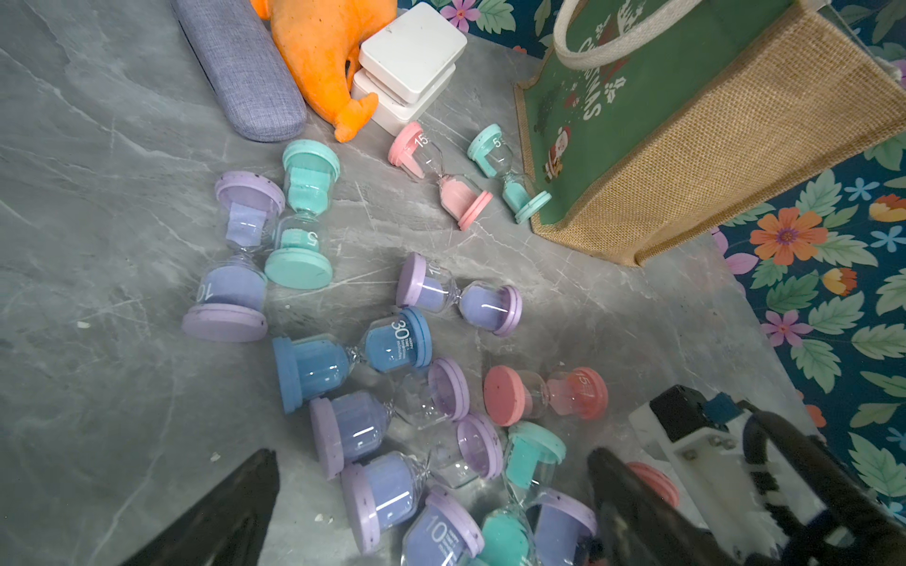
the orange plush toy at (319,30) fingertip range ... 0.325 meters
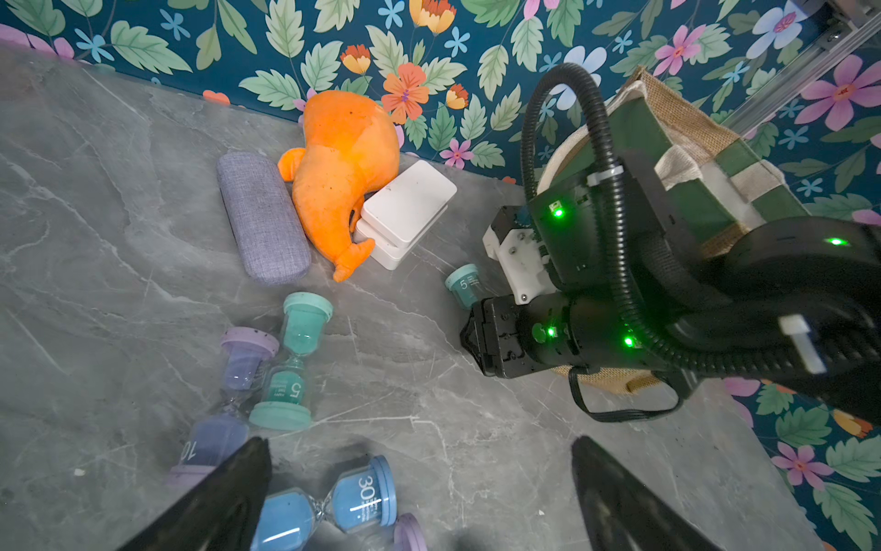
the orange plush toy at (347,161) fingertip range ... 0.310 meters
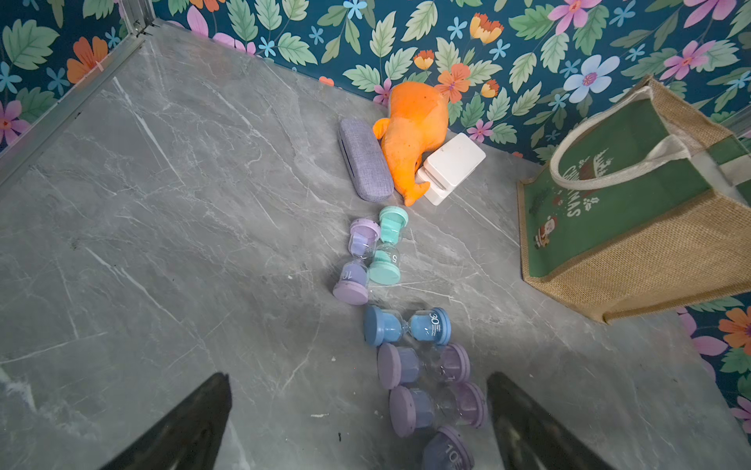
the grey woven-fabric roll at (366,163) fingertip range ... 0.346 meters
